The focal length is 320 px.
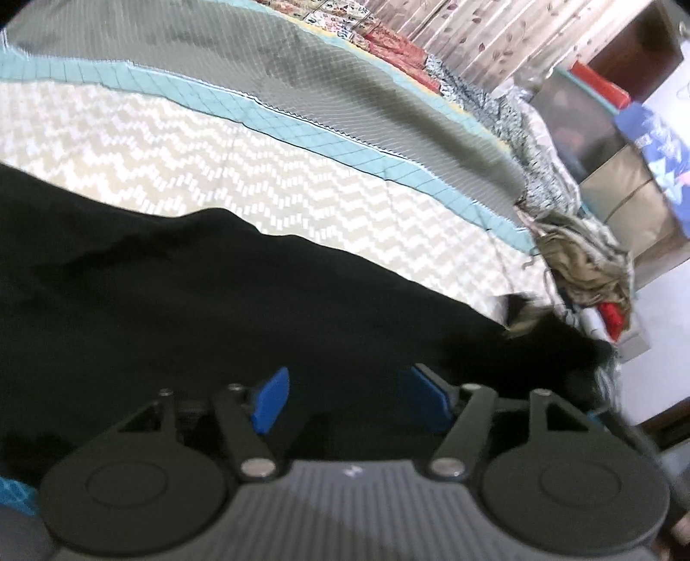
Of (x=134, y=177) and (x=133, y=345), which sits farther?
(x=134, y=177)

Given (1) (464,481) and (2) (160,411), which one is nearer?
(1) (464,481)

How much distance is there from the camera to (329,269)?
0.267 metres

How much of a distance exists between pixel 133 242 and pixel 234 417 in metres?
0.163

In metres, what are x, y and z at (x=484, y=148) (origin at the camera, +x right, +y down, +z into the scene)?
(0.303, -0.342, 0.644)

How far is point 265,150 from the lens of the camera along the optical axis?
13.69 inches

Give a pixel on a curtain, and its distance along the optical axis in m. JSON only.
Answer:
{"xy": [495, 39], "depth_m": 0.901}

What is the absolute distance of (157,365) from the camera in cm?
15.8

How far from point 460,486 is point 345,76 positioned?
2.022ft

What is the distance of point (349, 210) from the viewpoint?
0.362 m

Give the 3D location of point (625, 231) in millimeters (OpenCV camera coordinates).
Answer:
(745, -179, 630)

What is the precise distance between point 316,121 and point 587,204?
32.69 inches

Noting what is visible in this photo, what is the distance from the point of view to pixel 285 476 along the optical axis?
0.184 feet

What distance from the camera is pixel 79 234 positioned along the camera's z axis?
0.484 feet

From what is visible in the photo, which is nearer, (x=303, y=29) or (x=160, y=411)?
(x=160, y=411)

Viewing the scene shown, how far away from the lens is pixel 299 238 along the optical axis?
269 millimetres

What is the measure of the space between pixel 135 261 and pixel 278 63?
18.43 inches

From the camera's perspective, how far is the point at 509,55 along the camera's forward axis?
3.136ft
